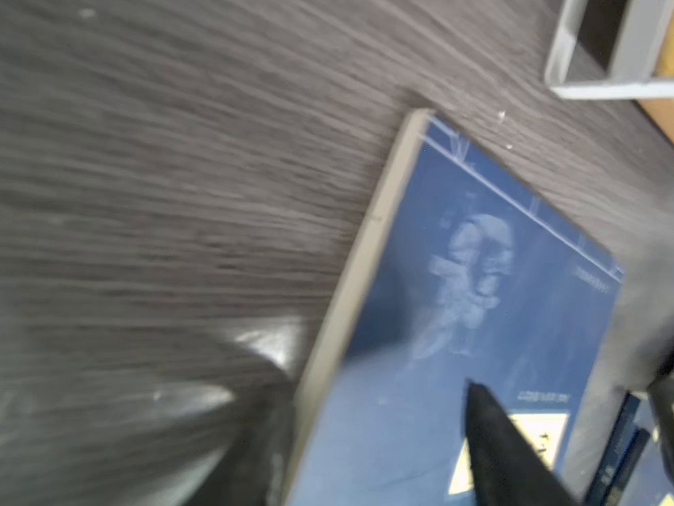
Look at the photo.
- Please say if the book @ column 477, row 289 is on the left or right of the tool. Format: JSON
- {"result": "right"}
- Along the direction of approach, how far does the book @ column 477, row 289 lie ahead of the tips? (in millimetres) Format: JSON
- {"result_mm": 33}
